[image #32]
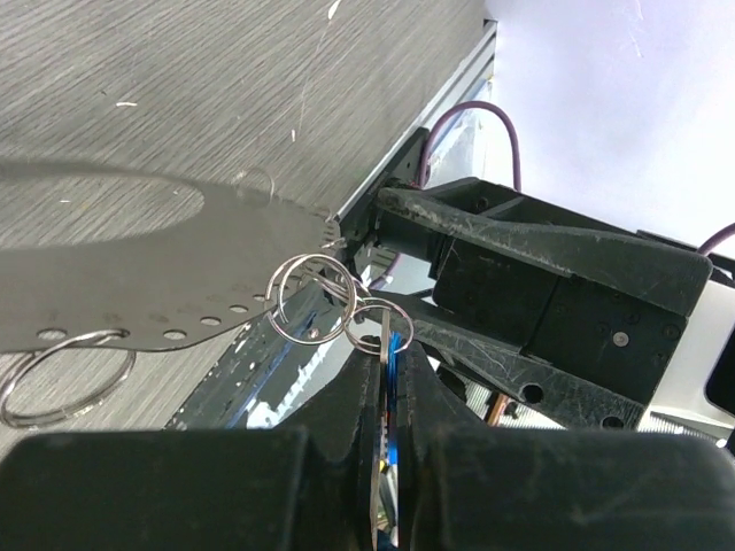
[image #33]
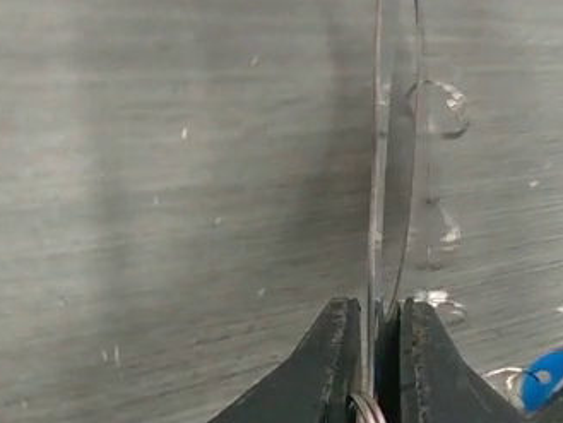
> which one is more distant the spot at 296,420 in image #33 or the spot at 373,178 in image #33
The spot at 373,178 in image #33
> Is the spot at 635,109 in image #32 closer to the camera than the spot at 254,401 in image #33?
No
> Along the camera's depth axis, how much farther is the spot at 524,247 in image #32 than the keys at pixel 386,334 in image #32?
Approximately 34 mm
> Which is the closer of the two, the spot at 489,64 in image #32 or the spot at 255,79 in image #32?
The spot at 255,79 in image #32
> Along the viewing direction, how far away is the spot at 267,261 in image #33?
Approximately 213 mm
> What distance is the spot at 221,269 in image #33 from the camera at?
Approximately 206 mm
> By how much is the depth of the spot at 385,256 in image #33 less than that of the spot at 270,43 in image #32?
48 mm
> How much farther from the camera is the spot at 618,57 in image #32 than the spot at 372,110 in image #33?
315 mm
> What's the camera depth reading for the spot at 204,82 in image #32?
Approximately 250 mm
